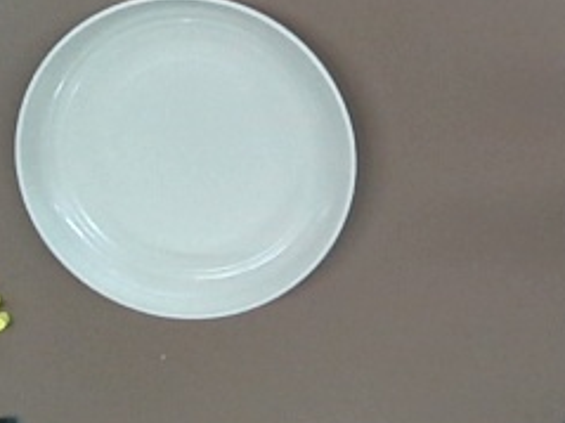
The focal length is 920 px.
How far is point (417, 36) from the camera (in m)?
0.543
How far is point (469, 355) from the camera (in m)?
0.592
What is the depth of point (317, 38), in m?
0.543
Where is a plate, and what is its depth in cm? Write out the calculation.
Pixel: (183, 150)
Opposite edges: (17, 155), (355, 155)
Size in pixels = 355 - 17 = 338 px
Real size ≈ 19.8 cm
Distance = focal length · real size / size in pixels = 920 · 19.8 / 338 = 53.9 cm
